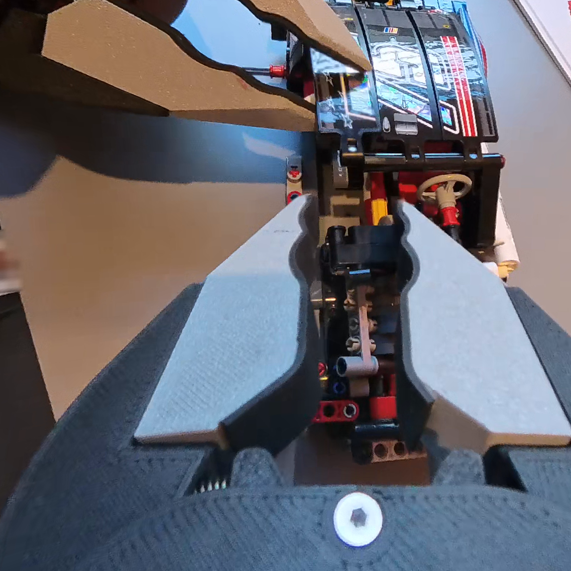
- extra camera distance the spot at (187, 268) compared to the spot at (263, 304): 0.11 m
- depth to the spot at (530, 252): 0.20 m
- deeper object, the spot at (479, 320) vs the spot at (126, 104): the spot at (126, 104)
- depth reading for the spot at (414, 398): 0.07 m
- distance camera to the spot at (361, 443): 0.16 m
- 3D distance between the spot at (530, 252) and the spot at (361, 443): 0.14 m
